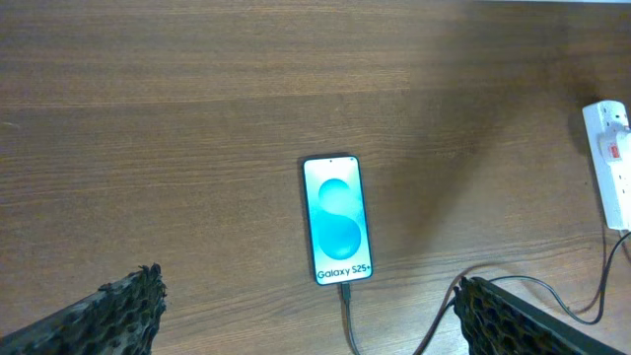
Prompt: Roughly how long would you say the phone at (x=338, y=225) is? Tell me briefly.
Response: I'd guess 0.16 m.

